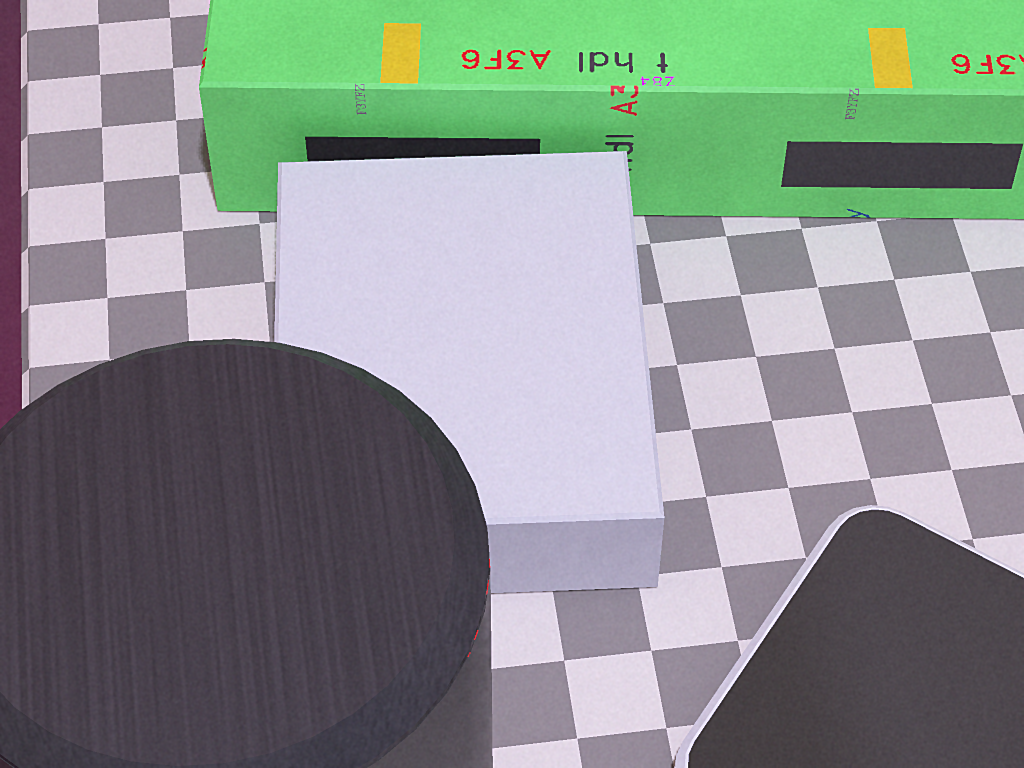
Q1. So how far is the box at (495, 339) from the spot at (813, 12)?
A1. About 9.4 cm.

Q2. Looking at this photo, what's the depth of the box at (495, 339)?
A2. About 40.8 cm.

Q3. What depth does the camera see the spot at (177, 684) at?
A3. About 25.3 cm.

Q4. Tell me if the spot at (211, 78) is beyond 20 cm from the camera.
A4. Yes.

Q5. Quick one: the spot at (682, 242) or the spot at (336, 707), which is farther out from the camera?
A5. The spot at (682, 242).

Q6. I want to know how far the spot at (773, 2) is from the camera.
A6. About 44.2 cm.

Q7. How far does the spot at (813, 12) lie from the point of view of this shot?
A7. About 44.0 cm.

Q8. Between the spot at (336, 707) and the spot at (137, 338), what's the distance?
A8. About 19.9 cm.

